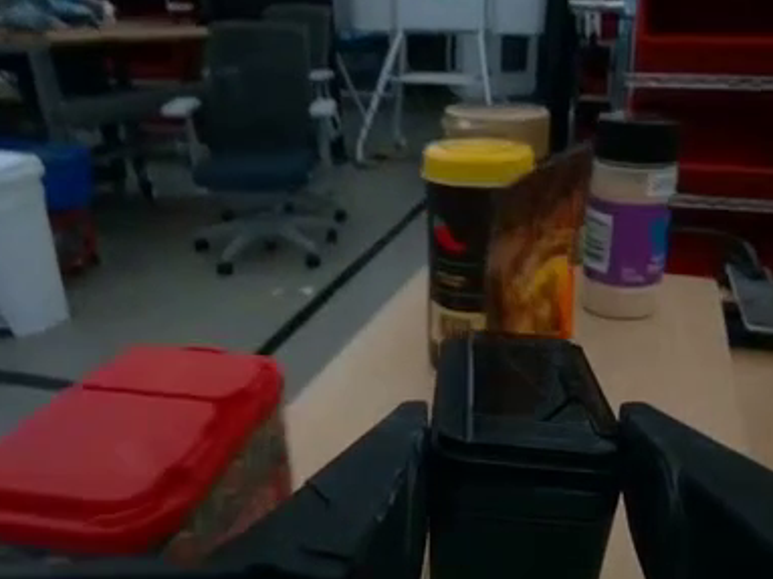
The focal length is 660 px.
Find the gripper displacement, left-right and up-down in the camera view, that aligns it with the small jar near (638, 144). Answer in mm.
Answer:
right 73 / up 27
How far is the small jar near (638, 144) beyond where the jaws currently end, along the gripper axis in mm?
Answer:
247
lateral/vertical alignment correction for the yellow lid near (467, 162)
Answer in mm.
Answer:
left 14 / up 25
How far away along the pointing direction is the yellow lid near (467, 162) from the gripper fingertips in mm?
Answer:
176
